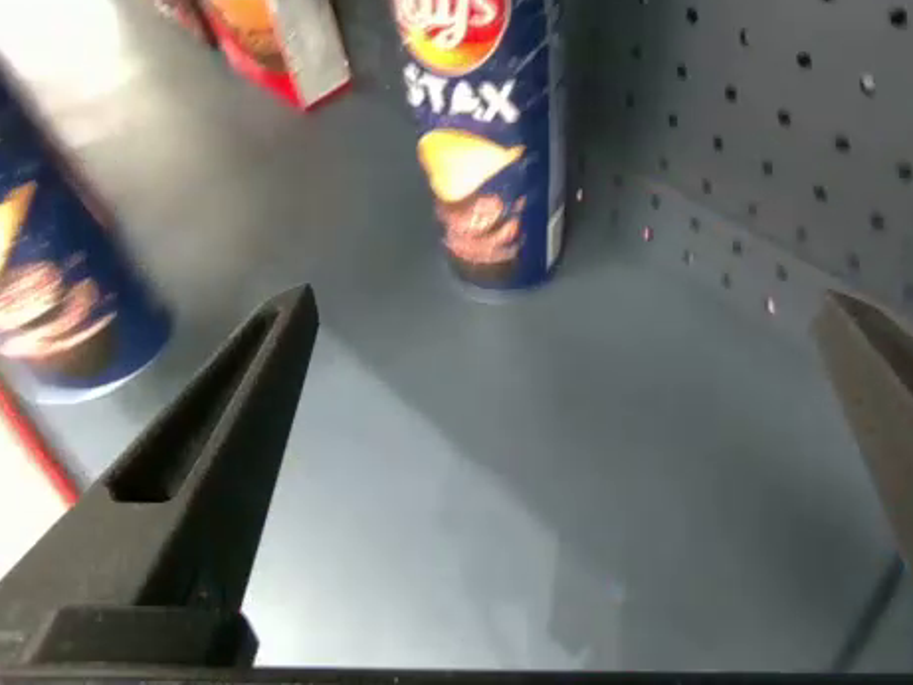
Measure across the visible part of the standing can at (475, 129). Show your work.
Real span ≈ 6.2 cm
Edge pixels: (418, 133), (559, 125)
Span in the image = √((559 - 418)² + (133 - 125)²) = 141 px
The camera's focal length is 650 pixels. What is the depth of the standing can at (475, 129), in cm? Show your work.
Depth = focal length · real span / span in the image = 650 · 6.2 / 141 = 28.6 cm
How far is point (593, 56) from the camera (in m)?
0.320
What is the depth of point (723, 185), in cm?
32.3
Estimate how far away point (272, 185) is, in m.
0.432
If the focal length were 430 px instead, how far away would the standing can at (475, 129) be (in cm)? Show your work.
Depth = focal length · real span / span in the image = 430 · 6.2 / 141 = 18.9 cm
